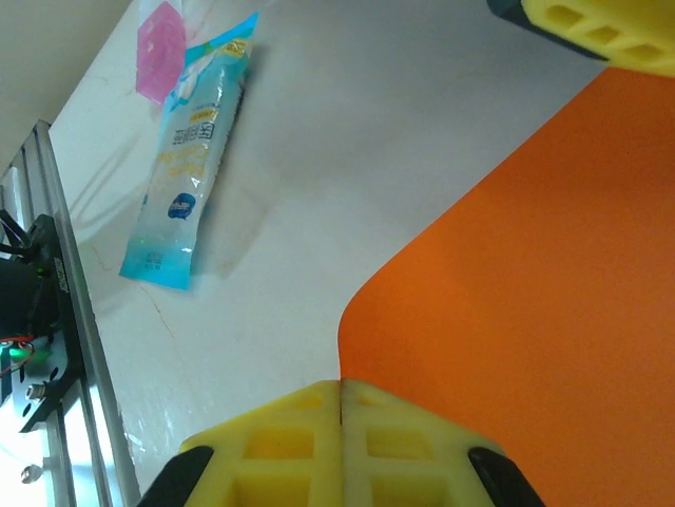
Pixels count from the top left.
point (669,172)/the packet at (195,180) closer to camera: Point (669,172)
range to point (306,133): 21.8 centimetres
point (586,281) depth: 12.1 centimetres
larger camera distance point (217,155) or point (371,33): Point (217,155)
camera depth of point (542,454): 11.5 centimetres
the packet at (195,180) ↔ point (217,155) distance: 2.0 centimetres
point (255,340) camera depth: 19.4 centimetres
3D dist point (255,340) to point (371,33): 16.6 centimetres
